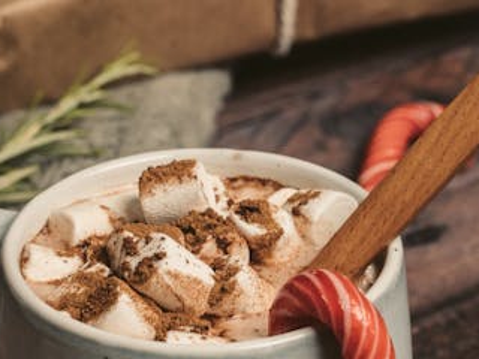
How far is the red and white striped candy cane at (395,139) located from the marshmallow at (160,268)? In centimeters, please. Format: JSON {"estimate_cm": 17.6}
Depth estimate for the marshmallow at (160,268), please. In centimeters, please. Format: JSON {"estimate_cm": 33.4}
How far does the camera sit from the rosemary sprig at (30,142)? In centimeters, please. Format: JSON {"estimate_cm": 51.1}
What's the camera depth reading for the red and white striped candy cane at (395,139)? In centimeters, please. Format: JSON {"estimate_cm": 49.5}
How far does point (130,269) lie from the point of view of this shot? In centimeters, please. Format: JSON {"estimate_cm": 33.9}
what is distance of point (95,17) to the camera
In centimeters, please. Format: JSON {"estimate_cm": 54.8}
